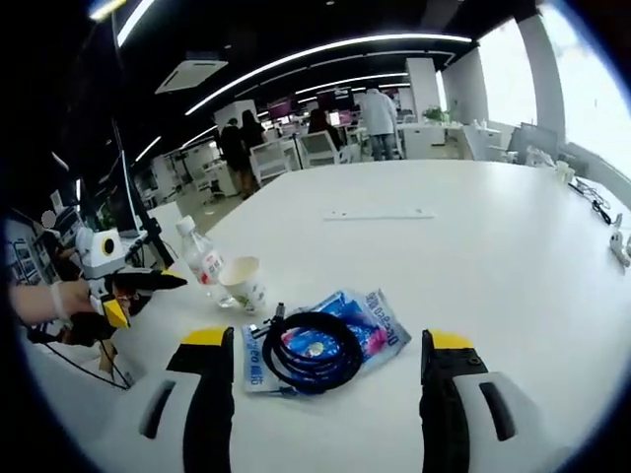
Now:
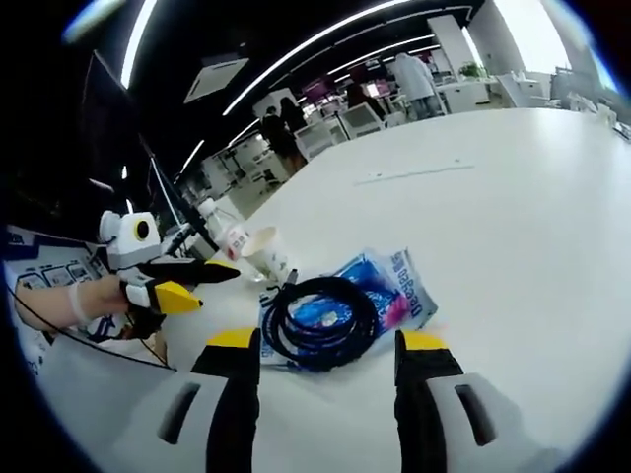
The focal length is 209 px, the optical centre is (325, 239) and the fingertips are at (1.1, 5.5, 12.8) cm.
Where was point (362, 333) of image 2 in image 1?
[348, 361]
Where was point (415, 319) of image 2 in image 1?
[392, 347]
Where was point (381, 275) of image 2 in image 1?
[363, 312]
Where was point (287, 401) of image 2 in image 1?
[282, 423]
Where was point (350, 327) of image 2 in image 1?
[339, 356]
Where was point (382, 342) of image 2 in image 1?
[366, 367]
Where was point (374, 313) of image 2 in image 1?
[357, 344]
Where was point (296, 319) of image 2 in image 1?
[290, 349]
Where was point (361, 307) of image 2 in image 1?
[345, 339]
